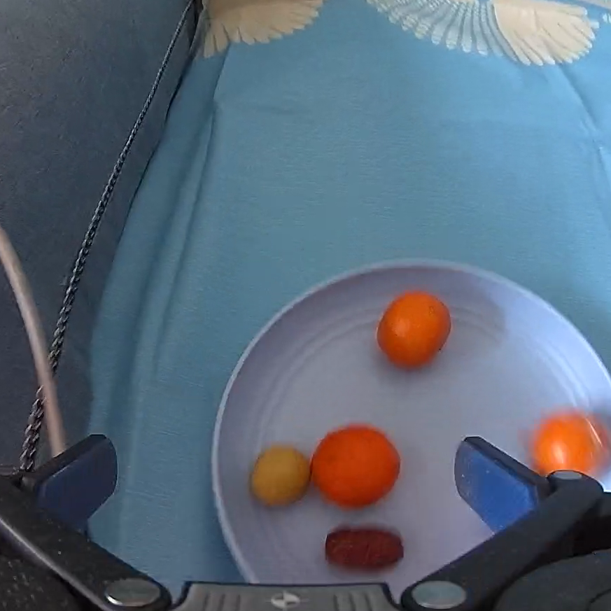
Turn the photo upside down with a half-turn. Is the blurred orange near (570,442) then to the left or right of the yellow fruit near (280,474)?
=> left
Which direction, right or left as seen in the image, should the dark date be nudged to get it closer to the blurred orange near (570,442)?
=> right
Would tapping the pale blue plate near (514,351) from the right move it closer to the middle of the image?
=> yes
